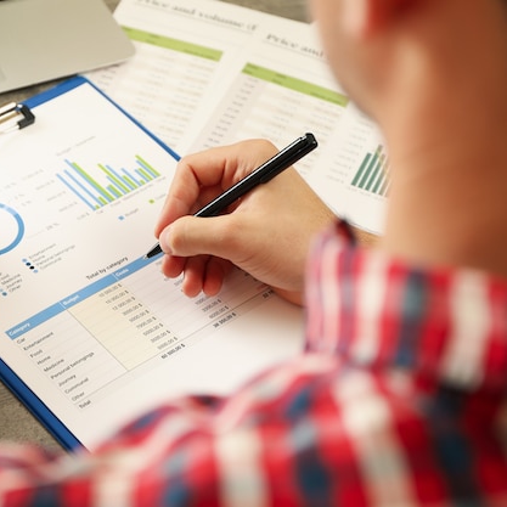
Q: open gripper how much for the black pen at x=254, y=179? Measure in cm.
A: ~0.9 centimetres
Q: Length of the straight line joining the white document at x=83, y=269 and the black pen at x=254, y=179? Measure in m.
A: ~0.124 metres
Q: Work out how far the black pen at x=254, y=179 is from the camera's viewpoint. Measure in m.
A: ~0.863 metres
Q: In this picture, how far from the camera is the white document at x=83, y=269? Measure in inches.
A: ~34.2 inches
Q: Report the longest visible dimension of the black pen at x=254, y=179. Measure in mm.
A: ~132 millimetres
